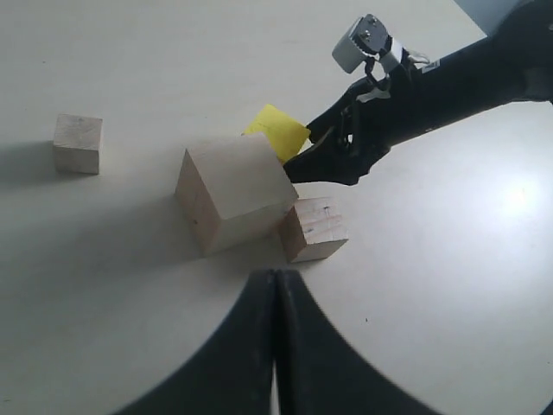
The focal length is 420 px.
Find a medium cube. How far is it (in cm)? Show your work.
Location: (315, 226)
Edge pixels: (281, 238), (342, 220)
Apparent size = √((342 - 281)² + (238 - 220)²) = 64 px
True size ≈ 6.6 cm
Distance = focal length × true size / apparent size = 420 × 6.6 / 64 = 43.3 cm
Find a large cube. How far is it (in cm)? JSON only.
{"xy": [235, 185], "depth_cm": 37.2}
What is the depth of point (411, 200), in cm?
54.6
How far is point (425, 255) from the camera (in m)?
0.504
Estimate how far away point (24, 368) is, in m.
0.319
